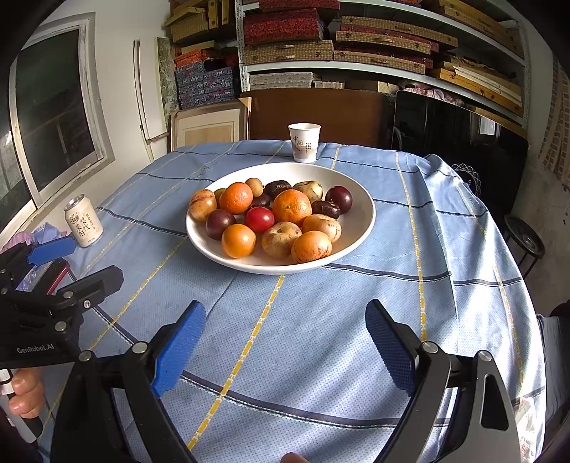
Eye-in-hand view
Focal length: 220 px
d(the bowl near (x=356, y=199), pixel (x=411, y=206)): 11.6 cm
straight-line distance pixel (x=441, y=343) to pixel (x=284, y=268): 16.9 cm
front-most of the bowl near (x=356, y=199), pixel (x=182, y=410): pixel (x=182, y=410)
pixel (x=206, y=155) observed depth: 56.9 cm
